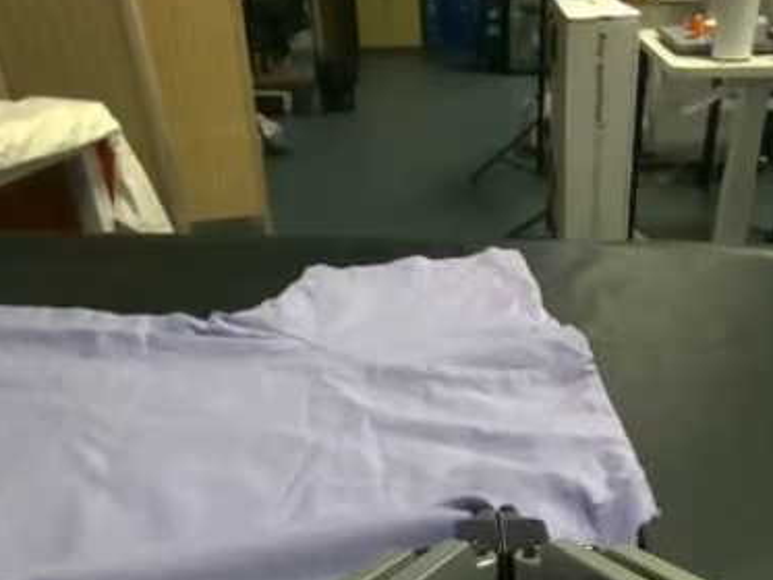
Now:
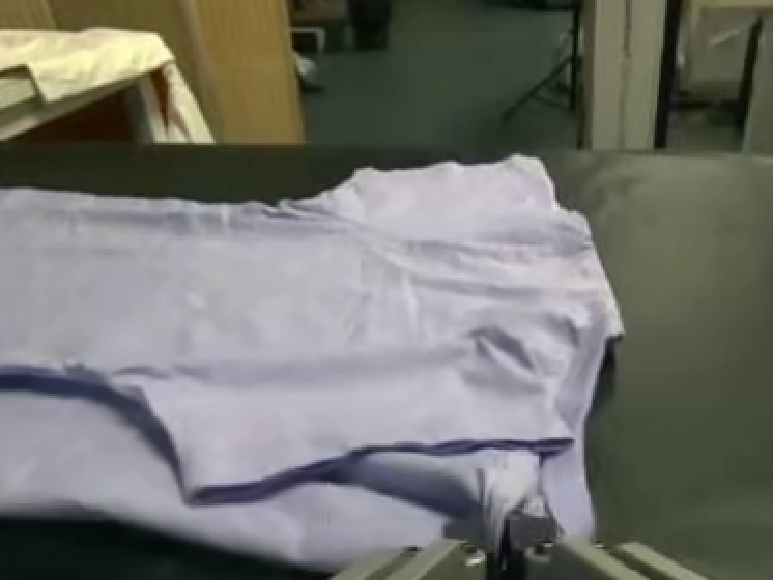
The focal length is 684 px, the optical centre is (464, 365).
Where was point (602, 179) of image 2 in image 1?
[591, 278]
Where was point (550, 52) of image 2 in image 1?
[515, 116]
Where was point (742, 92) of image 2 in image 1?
[706, 153]
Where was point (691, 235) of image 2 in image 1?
[707, 356]
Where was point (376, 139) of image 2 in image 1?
[340, 209]
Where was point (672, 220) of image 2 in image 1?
[682, 336]
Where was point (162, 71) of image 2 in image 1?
[107, 141]
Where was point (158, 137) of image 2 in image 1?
[102, 212]
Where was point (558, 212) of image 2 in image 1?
[549, 325]
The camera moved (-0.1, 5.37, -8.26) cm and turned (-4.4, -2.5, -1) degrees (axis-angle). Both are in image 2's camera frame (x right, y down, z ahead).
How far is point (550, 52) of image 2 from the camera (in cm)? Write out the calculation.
Match in image 1: (515, 116)
Lens distortion: small
With the camera's turn undone = (515, 116) rotated by (4.4, 2.5, 1) degrees = (552, 55)
Disparity in y = 55 - 52 = 3 px, too small to triangulate
Depth by eye: about 423.1 cm
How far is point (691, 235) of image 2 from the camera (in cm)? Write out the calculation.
Match in image 1: (707, 356)
Lens distortion: small
With the camera's turn undone = (707, 356) rotated by (4.4, 2.5, 1) degrees = (743, 307)
Disparity in y = 307 - 235 = 72 px
Pixels from centre = 307 - 365 = -58 px
Depth = (focal length * move down - pixels from centre * move ahead) / disparity = (684 * 5.37 - (-58) * (-8.26)) / 72 = (3673.08 - 479.08) / 72 = 3194 / 72 = 44.4 cm
